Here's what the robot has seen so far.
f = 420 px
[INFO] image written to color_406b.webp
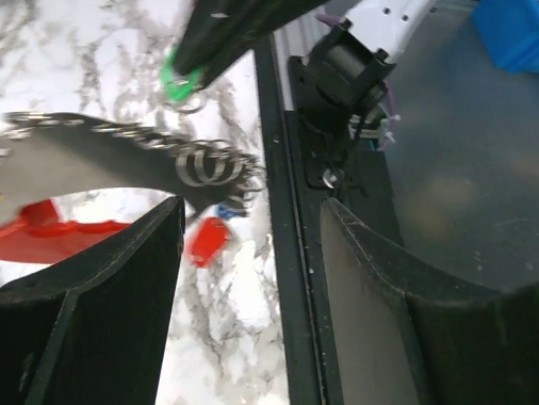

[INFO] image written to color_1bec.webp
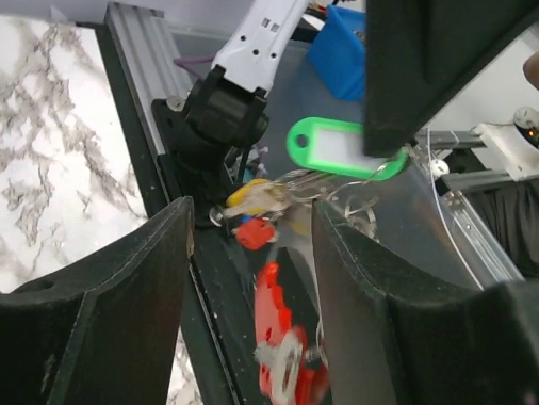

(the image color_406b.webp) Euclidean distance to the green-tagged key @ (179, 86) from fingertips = 53 mm
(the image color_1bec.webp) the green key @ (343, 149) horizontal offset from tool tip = right by 37 mm
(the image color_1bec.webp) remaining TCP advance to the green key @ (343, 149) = 30 mm
